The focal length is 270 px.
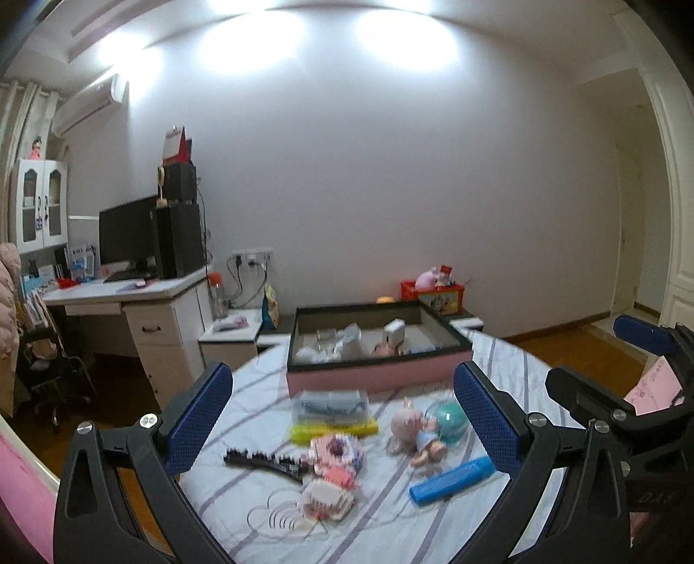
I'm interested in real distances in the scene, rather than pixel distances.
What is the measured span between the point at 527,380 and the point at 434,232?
1327 mm

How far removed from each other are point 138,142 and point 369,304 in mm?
1854

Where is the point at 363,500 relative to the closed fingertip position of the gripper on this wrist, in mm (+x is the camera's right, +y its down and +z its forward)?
(21, 164, 59)

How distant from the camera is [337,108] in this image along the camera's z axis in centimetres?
130.3

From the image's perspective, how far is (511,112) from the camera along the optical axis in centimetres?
135.7

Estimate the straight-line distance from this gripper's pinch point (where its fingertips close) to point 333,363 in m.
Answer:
0.23

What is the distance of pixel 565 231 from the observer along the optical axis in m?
1.62

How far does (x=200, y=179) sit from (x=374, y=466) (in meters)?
1.62

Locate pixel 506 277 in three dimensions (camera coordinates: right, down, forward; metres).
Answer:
(1.193, -0.057, 1.658)

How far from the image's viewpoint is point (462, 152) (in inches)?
56.03

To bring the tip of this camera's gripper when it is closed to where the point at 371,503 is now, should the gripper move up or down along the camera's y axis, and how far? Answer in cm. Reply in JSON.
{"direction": "down", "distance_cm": 16.5}

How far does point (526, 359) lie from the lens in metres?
0.39

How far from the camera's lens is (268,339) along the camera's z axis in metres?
1.24

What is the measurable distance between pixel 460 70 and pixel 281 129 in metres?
1.33

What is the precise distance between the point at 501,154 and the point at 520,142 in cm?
25.3

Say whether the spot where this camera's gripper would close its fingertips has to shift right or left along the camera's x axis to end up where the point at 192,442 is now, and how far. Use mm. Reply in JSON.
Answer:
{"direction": "left", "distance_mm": 49}

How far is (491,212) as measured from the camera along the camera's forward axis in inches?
60.44

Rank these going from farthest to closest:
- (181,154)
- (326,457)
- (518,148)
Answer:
1. (518,148)
2. (181,154)
3. (326,457)

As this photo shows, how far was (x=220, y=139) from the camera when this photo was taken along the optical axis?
50.63 inches

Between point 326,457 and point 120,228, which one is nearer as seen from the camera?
point 326,457

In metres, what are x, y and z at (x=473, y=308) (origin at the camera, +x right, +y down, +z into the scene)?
(0.923, 0.155, 1.685)

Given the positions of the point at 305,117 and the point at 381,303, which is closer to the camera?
the point at 381,303

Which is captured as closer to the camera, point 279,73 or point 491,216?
point 279,73

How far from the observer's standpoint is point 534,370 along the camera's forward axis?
0.35 meters

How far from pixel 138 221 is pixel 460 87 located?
2213 mm

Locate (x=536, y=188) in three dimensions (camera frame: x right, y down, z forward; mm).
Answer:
(1475, -730, 1517)

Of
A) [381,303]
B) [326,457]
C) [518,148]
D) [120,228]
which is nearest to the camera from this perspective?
[326,457]
